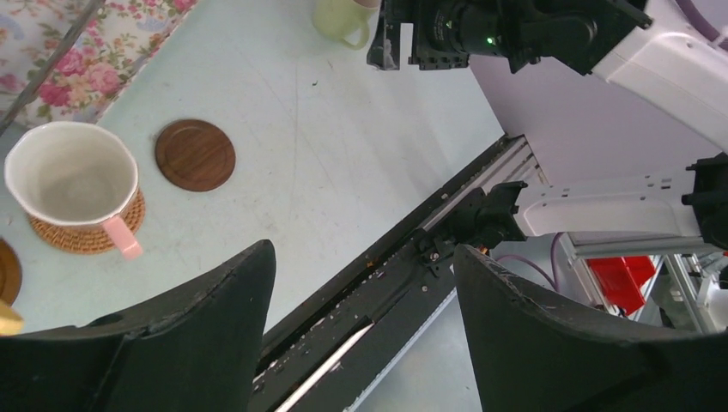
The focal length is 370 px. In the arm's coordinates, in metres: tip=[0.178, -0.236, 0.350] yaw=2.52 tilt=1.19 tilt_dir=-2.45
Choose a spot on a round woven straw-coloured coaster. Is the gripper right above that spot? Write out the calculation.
Round woven straw-coloured coaster: pixel (76, 240)
Going straight down, the gripper lands at: (210, 279)
Error right in the picture ≈ -0.131 m
Error up in the picture ≈ 0.035 m
Picture right, in the arm's axes = (cos(yaw), sin(yaw)) = (cos(2.52), sin(2.52)) = (-0.813, 0.582)
Picture up, in the arm's axes = (-sin(yaw), cos(yaw)) = (-0.582, -0.813)
Move = error right * picture right + error up * picture up = -0.131 * (-0.813, 0.582) + 0.035 * (-0.582, -0.813) = (0.086, -0.105) m
Target = tip + move = (0.178, -0.236) + (0.086, -0.105) = (0.264, -0.341) m
Distance to move = sqrt(0.086^2 + (-0.105)^2) = 0.136 m
Lined up (within 0.02 m)? 0.136 >= 0.02, so no
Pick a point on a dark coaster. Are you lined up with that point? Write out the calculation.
Dark coaster: pixel (193, 150)
Going straight down, the gripper lands at: (210, 279)
Error right in the picture ≈ -0.033 m
Error up in the picture ≈ 0.152 m
Picture right, in the arm's axes = (cos(yaw), sin(yaw)) = (cos(2.52), sin(2.52)) = (-0.813, 0.582)
Picture up, in the arm's axes = (-sin(yaw), cos(yaw)) = (-0.582, -0.813)
Move = error right * picture right + error up * picture up = -0.033 * (-0.813, 0.582) + 0.152 * (-0.582, -0.813) = (-0.062, -0.143) m
Target = tip + move = (0.178, -0.236) + (-0.062, -0.143) = (0.116, -0.379) m
Distance to move = sqrt((-0.062)^2 + (-0.143)^2) = 0.156 m
Lined up (within 0.02 m)? 0.156 >= 0.02, so no
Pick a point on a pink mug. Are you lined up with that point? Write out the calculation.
Pink mug: pixel (71, 172)
Going straight down, the gripper lands at: (210, 279)
Error right in the picture ≈ -0.143 m
Error up in the picture ≈ 0.102 m
Picture right, in the arm's axes = (cos(yaw), sin(yaw)) = (cos(2.52), sin(2.52)) = (-0.813, 0.582)
Picture up, in the arm's axes = (-sin(yaw), cos(yaw)) = (-0.582, -0.813)
Move = error right * picture right + error up * picture up = -0.143 * (-0.813, 0.582) + 0.102 * (-0.582, -0.813) = (0.057, -0.166) m
Target = tip + move = (0.178, -0.236) + (0.057, -0.166) = (0.235, -0.402) m
Distance to move = sqrt(0.057^2 + (-0.166)^2) = 0.176 m
Lined up (within 0.02 m)? 0.176 >= 0.02, so no
